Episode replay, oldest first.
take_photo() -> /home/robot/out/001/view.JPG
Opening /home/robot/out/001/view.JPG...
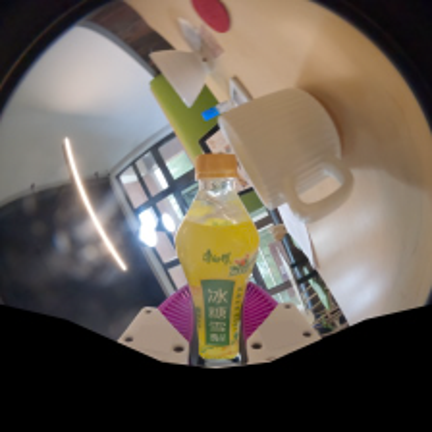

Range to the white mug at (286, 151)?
8.7 centimetres
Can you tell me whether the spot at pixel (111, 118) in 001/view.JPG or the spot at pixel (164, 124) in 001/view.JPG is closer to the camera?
The spot at pixel (111, 118) in 001/view.JPG
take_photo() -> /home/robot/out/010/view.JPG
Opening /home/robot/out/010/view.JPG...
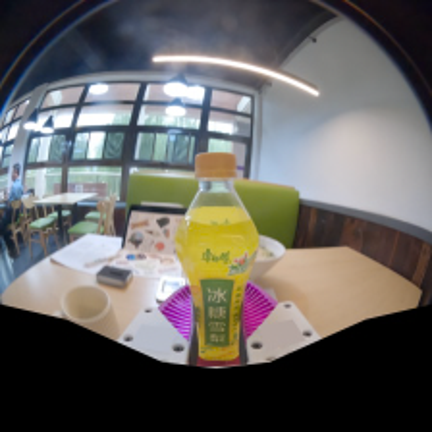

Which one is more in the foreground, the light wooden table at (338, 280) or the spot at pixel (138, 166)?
The light wooden table at (338, 280)
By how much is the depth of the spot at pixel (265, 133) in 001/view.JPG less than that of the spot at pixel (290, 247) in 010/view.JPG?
121.3 centimetres
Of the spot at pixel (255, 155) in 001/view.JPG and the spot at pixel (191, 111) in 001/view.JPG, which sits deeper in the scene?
The spot at pixel (191, 111) in 001/view.JPG
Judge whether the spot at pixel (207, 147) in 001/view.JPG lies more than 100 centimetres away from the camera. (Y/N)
N
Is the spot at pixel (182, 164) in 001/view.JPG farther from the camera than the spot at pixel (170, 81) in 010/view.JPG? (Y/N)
Y
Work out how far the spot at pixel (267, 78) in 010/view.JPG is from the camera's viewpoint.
217.5 centimetres
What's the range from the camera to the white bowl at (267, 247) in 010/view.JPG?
43.7 centimetres
